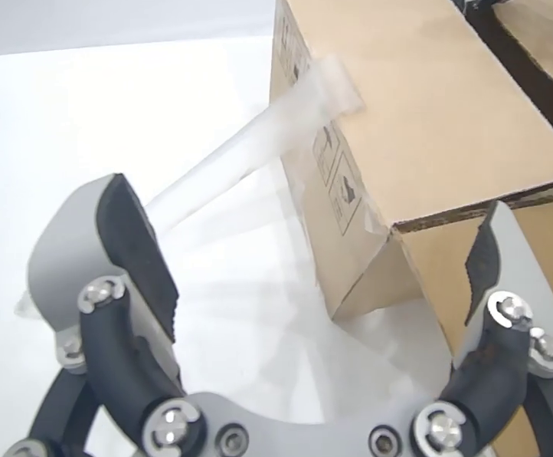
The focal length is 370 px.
Give me the depth of the surface at 394,325.
Answer: 31.7 cm
How far from the surface at 513,201 is the surface at 453,264?
Answer: 6.3 cm
Of the two, the surface at 492,321 and the surface at 513,201, which one is farther back?
Answer: the surface at 513,201
the camera and the surface at 373,214 less than 10 cm apart? Return a boolean.
Answer: false
